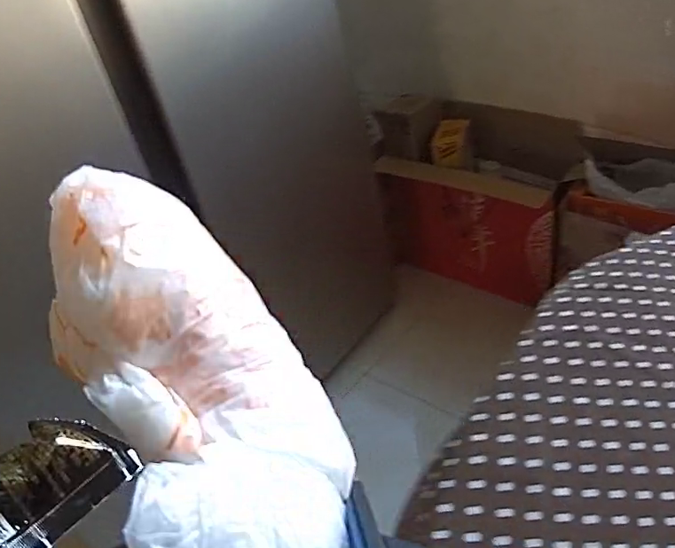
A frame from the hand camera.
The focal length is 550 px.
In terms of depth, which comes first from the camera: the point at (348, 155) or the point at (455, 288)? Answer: the point at (348, 155)
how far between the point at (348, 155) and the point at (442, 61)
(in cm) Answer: 45.0 centimeters
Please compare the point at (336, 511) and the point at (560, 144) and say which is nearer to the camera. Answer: the point at (336, 511)
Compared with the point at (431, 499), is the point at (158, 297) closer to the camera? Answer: yes
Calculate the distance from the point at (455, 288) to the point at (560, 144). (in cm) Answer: 45.3 centimeters
